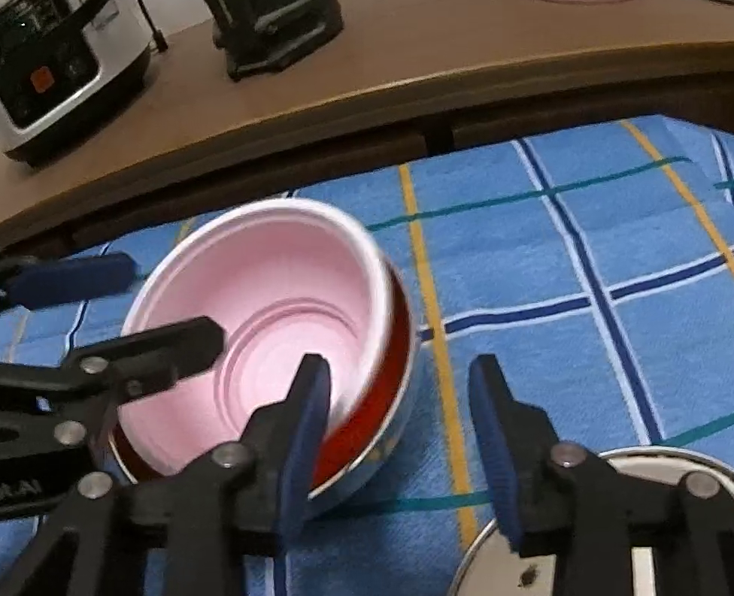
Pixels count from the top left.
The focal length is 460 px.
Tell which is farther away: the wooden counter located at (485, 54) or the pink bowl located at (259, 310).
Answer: The wooden counter
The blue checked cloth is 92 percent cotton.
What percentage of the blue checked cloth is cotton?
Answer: The cloth is 92 percent cotton.
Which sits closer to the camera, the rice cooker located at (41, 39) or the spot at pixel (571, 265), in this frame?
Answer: The spot at pixel (571, 265)
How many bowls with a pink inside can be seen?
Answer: Just one.
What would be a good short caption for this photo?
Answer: Robot grippers reach around nested bowls on a plaid tablecloth.
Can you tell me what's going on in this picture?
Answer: Black robotic gripper fingers are near a pink bowl resting tilted inside another bowl with a red interior, on a blue checked cloth in front of a brown wooden surface.
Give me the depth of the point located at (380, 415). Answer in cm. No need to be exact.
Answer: 13 cm
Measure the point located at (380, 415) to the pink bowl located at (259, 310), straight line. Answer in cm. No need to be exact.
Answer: 9 cm
